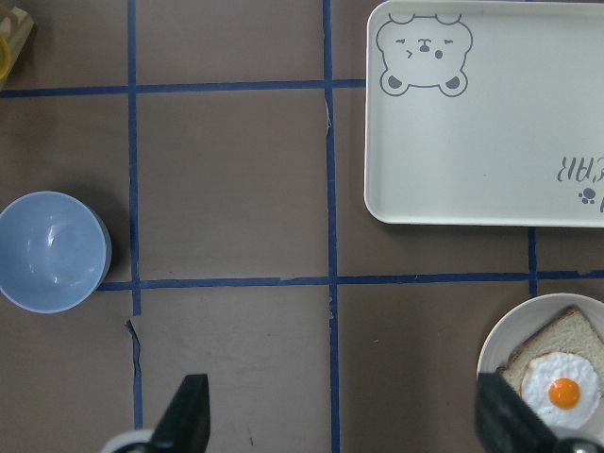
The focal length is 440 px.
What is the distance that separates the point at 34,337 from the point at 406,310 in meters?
0.454

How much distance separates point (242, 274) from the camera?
0.531m

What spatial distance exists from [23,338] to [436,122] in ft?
1.860

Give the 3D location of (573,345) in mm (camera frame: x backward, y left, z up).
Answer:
(-506, -312, -136)

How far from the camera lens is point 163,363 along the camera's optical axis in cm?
53.2

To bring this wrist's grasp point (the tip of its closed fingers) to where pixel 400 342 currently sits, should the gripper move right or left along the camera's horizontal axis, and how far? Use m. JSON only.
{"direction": "right", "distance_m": 0.103}

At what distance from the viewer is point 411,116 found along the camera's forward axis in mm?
526

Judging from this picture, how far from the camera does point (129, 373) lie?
0.532 metres

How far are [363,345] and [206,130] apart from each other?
32.3 centimetres

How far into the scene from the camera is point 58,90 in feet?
1.756

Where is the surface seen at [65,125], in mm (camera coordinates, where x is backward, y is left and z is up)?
(-535, 292, 125)

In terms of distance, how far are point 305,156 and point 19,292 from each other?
1.194 ft

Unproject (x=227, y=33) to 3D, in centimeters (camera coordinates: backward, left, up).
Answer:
(-53.2, 9.3, 23.7)

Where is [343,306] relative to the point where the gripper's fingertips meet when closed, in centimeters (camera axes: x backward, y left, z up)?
(-36.8, -3.4, -3.7)

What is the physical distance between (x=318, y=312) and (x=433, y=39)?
14.07 inches

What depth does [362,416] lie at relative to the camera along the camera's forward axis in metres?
0.528

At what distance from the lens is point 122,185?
1.751 ft

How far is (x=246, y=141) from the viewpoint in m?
0.531

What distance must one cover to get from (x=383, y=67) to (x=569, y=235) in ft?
0.988

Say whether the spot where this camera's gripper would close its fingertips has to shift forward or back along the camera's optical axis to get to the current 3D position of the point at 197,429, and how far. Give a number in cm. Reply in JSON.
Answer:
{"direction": "back", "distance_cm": 3.0}

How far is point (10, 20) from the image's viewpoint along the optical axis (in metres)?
0.505

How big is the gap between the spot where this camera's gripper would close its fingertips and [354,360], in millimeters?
385
